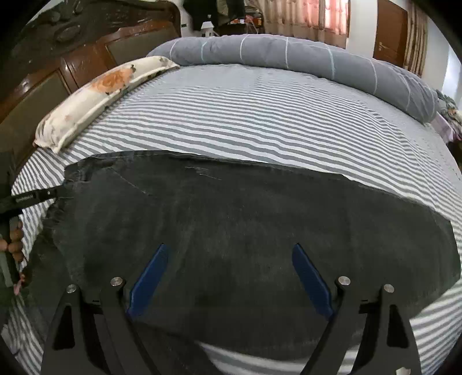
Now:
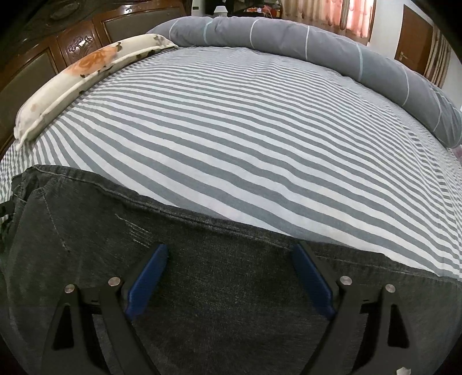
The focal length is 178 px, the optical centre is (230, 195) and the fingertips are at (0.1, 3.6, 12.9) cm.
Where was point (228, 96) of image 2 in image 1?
[231, 108]
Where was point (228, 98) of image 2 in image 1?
[232, 107]
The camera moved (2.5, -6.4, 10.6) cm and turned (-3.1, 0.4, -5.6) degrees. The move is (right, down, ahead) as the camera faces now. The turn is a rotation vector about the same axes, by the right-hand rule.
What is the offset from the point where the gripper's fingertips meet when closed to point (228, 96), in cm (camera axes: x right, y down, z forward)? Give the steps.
Match in image 1: (231, 108)
Lens distortion: too large to triangulate
Depth by eye ≈ 21.2 cm
Right of the camera ≈ -0.3 cm
Down from the camera ≈ -13.3 cm
Offset = (right, down, depth) − fingertips = (-0.3, -13.3, 21.2) − (0.1, 3.6, 12.9) = (-0.4, -16.9, 8.3) cm
If I closed now, would that point be between the fingertips? no
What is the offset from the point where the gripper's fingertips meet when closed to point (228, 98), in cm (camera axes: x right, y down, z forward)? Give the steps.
Match in image 1: (232, 107)
Lens distortion: too large to triangulate
Depth by eye ≈ 20.9 cm
Right of the camera ≈ -0.3 cm
Down from the camera ≈ -12.7 cm
Offset = (right, down, depth) − fingertips = (-0.3, -12.7, 20.9) − (0.1, 3.6, 12.9) = (-0.4, -16.3, 8.0) cm
If I closed now, would that point be between the fingertips? no
